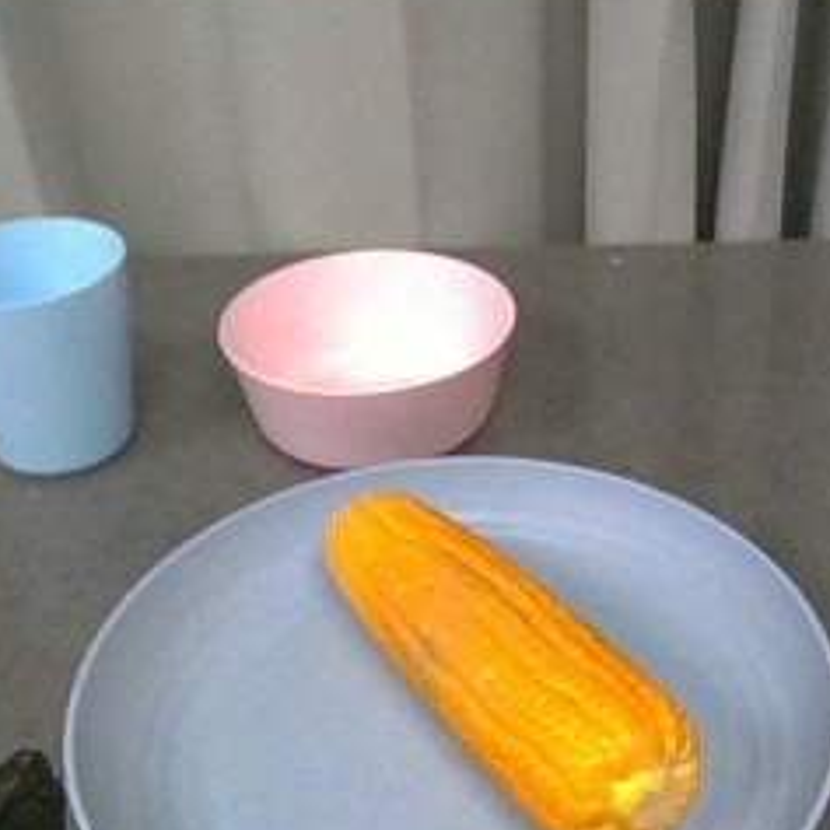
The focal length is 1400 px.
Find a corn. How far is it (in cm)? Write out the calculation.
Position in the image: (544, 702)
Endpoints: (449, 726), (568, 608)
Apparent size = sqrt((568 - 449)^2 + (726 - 608)^2) = 168 px
Actual size ≈ 4.8 cm
Distance from the camera = focal length * actual size / apparent size = 1400 * 4.8 / 168 = 40.0 cm
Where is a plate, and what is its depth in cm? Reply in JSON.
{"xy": [281, 807], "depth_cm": 39.9}
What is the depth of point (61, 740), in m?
0.43
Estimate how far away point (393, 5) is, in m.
0.64
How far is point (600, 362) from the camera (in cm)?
62.8
